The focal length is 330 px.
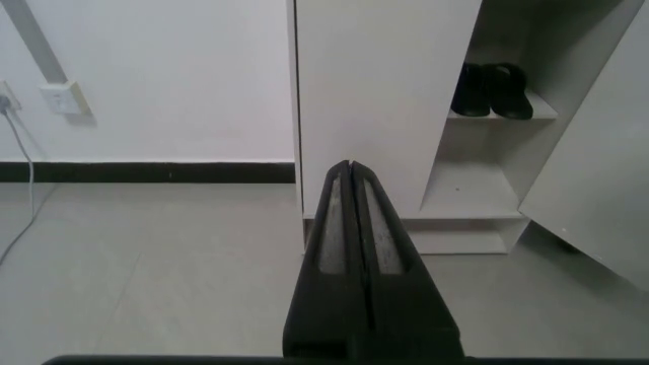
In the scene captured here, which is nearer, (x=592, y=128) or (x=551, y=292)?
(x=592, y=128)

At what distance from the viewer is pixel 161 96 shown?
820mm

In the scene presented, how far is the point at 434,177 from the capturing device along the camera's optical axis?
81.8cm

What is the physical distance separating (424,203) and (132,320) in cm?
68.9

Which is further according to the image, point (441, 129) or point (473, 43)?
point (473, 43)

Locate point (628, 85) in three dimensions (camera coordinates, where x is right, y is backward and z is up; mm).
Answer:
(466, -503, 153)

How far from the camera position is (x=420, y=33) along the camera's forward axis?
46.5cm

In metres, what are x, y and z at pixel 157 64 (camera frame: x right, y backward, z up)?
(-0.386, -0.767, 0.283)

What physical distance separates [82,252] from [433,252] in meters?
0.877

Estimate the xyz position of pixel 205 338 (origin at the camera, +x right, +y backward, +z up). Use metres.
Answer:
(-0.246, -0.684, -0.316)

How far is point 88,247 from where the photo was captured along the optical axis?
832mm

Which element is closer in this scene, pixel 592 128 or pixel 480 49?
pixel 592 128

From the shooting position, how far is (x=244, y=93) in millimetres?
820

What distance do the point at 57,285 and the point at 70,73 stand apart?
0.498 m

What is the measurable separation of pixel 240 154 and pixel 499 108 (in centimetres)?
65.4

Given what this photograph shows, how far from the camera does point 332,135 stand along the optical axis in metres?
0.569

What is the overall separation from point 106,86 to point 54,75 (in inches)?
4.27

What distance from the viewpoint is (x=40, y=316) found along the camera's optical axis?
0.709 m

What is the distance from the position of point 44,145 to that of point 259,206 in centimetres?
62.0

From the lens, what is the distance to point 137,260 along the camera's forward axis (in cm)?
80.7

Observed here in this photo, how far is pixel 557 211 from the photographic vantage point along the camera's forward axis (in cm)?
66.2
